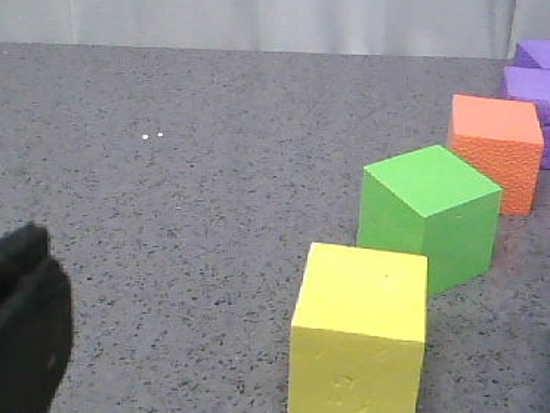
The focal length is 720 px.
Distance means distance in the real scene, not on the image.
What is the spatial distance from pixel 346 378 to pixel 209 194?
0.21 metres

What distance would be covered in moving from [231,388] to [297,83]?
1.189 feet

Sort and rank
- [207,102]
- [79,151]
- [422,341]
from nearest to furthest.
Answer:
1. [422,341]
2. [79,151]
3. [207,102]

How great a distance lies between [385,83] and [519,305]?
309 mm

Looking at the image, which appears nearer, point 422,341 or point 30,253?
point 30,253

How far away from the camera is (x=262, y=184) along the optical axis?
20.96 inches

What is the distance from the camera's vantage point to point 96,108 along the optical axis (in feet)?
2.06

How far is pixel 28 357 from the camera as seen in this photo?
0.09 m

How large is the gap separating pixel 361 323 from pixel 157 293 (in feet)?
0.50

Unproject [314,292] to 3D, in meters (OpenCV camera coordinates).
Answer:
(0.019, 0.040, 0.346)

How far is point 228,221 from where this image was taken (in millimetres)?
496

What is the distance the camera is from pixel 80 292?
0.44 metres

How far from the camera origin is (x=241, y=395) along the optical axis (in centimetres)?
37.8

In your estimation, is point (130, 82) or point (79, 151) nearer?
point (79, 151)

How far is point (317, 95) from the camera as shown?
25.74 inches

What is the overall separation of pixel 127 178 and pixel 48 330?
45.4 cm

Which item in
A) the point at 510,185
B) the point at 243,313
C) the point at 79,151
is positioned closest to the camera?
the point at 243,313

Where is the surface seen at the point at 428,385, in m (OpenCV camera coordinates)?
(0.079, 0.091, 0.381)

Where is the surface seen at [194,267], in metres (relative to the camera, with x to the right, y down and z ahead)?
(-0.049, 0.036, 0.458)

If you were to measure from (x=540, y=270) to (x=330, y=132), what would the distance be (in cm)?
21.3

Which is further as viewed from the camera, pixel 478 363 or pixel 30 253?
pixel 478 363

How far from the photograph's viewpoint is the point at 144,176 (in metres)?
0.54

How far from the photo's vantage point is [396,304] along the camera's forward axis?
1.114 feet
